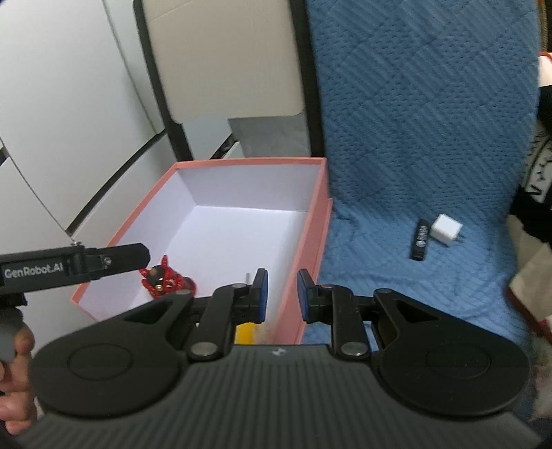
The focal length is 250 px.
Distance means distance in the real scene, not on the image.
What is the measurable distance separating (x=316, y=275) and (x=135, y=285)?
31.8 centimetres

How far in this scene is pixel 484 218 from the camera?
0.353 metres

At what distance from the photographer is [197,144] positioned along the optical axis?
79.7cm

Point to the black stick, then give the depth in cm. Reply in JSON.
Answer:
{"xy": [422, 240], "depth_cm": 36.9}

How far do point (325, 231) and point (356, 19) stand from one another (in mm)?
317

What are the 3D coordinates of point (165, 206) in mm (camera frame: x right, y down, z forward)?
(-227, -12, 470)

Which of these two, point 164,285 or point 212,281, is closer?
point 164,285

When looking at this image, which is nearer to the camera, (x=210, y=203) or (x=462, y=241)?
(x=462, y=241)

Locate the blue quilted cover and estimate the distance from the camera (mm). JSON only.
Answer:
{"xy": [431, 121], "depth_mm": 308}

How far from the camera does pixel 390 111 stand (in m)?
0.323

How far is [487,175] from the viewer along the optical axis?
12.40 inches

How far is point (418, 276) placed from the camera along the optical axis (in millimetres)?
334

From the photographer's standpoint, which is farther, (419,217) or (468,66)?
(419,217)

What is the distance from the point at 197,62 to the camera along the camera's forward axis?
383 millimetres

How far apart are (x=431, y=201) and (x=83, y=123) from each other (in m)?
0.706

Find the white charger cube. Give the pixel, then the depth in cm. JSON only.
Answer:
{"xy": [446, 230], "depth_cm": 35.2}

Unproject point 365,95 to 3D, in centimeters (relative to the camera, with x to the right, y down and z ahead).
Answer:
(11.9, -16.4, 32.0)

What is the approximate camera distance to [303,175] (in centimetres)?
42.1

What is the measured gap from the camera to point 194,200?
54.7 cm

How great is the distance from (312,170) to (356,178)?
7.4 cm
